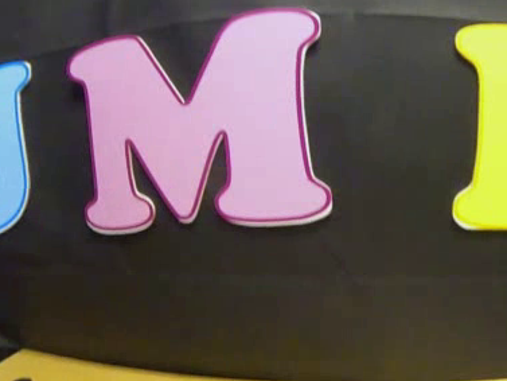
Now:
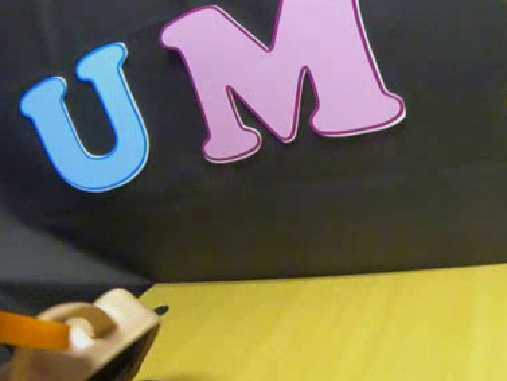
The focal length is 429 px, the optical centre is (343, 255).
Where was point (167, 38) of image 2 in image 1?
[76, 67]
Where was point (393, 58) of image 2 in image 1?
[329, 136]
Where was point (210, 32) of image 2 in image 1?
[124, 69]
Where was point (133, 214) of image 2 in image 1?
[3, 271]
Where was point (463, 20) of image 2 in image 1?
[420, 101]
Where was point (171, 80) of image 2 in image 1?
[67, 119]
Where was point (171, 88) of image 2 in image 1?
[65, 129]
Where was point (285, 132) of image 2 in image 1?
[184, 209]
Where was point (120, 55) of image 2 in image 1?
[22, 78]
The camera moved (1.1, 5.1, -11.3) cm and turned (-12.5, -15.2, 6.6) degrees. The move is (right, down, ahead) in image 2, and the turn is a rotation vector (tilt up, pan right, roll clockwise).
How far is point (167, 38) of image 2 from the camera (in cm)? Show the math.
In image 1: (76, 67)
Lens distortion: too large to triangulate
Estimated depth ≈ 57.6 cm
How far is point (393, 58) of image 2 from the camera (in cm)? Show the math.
In image 1: (329, 136)
Lens distortion: too large to triangulate
Estimated depth ≈ 54.6 cm
